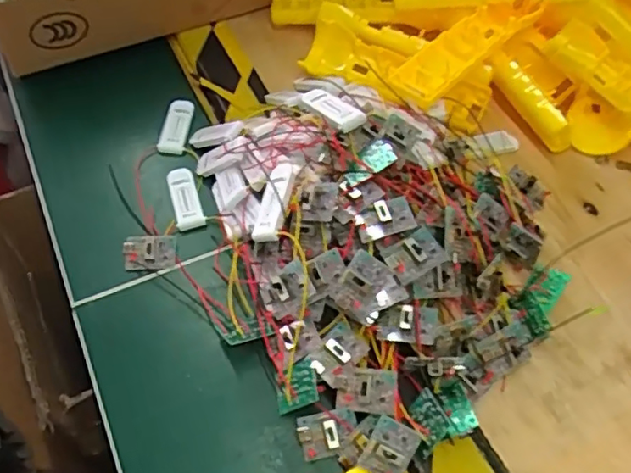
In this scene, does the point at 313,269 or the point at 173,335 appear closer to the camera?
the point at 313,269

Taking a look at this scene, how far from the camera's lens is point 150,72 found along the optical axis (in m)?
0.536

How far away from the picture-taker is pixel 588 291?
40.7 centimetres

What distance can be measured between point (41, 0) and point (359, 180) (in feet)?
0.969

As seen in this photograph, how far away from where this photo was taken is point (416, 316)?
36.4 centimetres

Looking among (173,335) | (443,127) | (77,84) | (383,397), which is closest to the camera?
(383,397)

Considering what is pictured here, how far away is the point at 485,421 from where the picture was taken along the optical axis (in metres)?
0.358

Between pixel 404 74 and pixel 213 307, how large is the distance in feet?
0.760

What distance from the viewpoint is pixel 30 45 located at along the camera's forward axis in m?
0.497

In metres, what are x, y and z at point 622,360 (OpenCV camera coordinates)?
(0.200, 0.081, 0.383)

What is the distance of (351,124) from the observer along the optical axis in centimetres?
40.4

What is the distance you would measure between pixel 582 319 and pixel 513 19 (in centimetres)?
24.6

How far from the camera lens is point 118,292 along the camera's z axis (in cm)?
42.4

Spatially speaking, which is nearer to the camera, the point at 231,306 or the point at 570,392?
the point at 570,392

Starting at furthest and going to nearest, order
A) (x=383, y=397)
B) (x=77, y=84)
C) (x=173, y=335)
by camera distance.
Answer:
(x=77, y=84), (x=173, y=335), (x=383, y=397)

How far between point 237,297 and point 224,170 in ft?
0.347

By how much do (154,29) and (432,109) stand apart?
0.882 ft

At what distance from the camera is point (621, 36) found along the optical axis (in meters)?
0.473

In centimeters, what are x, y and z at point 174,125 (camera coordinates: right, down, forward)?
(-12.2, -9.5, 50.6)

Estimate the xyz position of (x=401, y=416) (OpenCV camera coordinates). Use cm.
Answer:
(5.1, 10.7, 35.1)

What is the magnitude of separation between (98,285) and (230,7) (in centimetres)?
29.1

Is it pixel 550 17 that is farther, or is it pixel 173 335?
pixel 550 17

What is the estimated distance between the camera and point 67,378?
2.173ft
